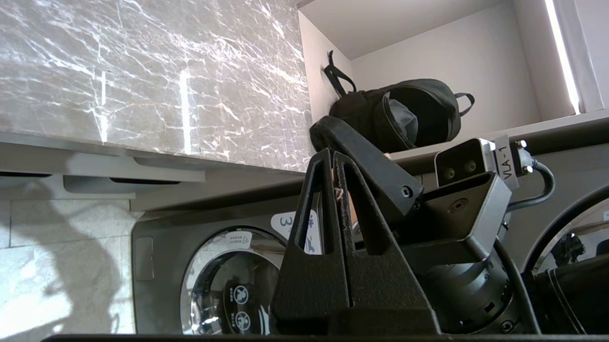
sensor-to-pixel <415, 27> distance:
114.2 cm
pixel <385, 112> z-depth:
82.9 cm
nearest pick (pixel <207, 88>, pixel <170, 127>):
Pixel <170, 127>
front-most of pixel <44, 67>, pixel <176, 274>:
Pixel <44, 67>
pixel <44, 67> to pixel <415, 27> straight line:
114.6 cm
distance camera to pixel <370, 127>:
87.6 cm
